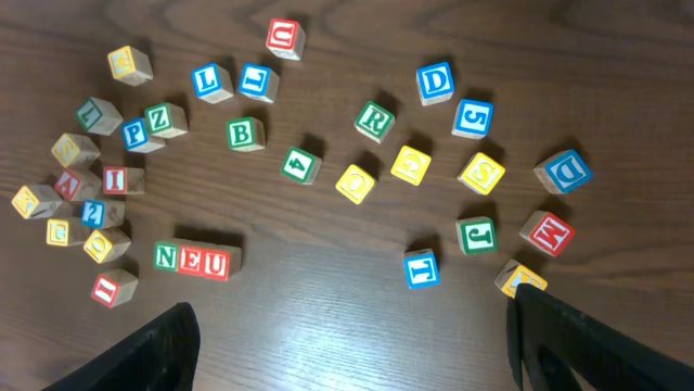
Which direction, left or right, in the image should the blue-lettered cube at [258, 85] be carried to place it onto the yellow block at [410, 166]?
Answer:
right
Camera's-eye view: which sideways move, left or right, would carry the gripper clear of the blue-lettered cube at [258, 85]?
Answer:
right
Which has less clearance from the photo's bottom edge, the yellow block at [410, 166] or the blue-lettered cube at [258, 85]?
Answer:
the yellow block
